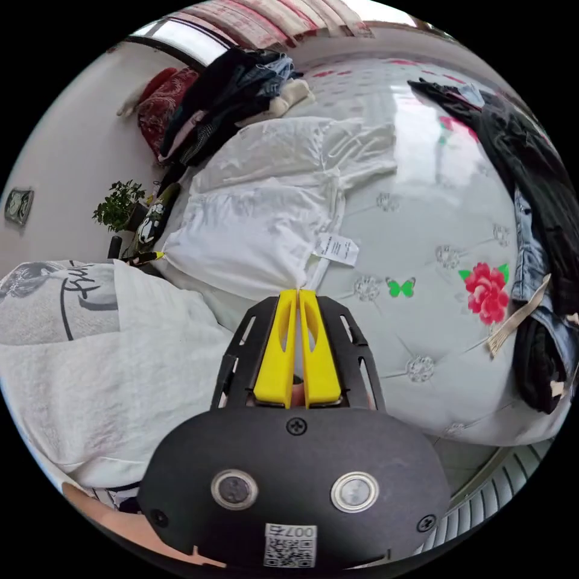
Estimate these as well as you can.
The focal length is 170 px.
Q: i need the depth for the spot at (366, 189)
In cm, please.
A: Relative to the camera, the spot at (366, 189) sits at a depth of 25 centimetres.
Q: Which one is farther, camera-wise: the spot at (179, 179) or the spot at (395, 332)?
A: Measured from the camera, the farther of the spot at (179, 179) and the spot at (395, 332) is the spot at (179, 179).
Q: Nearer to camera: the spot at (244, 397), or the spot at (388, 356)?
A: Of the two, the spot at (244, 397) and the spot at (388, 356), the one nearest the camera is the spot at (244, 397).
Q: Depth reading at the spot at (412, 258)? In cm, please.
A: From the viewpoint of this photo, the spot at (412, 258) is 20 centimetres away.
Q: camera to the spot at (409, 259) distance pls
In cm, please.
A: The z-distance from the camera to the spot at (409, 259) is 20 centimetres.
